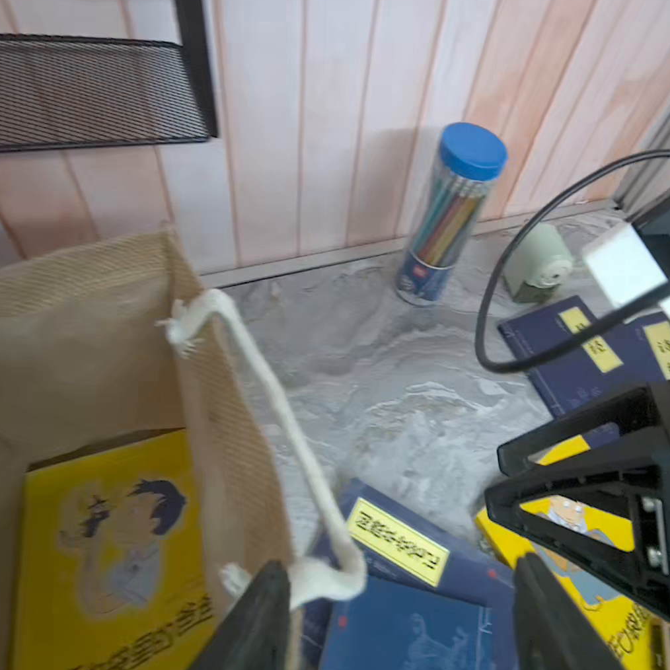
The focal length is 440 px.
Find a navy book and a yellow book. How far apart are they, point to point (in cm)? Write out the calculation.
Navy book: at (410, 641), depth ≈ 34.2 cm
Yellow book: at (115, 622), depth ≈ 31.6 cm
Offset in the image plane ≈ 21.3 cm
Depth offset = 34.2 − 31.6 = 2.6 cm
Straight-line distance = √(offset in the image plane² + depth offset²) = √(21.3² + 2.6²) = 21.5 cm
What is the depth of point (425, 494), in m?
0.43
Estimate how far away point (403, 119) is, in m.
0.51
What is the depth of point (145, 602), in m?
0.32
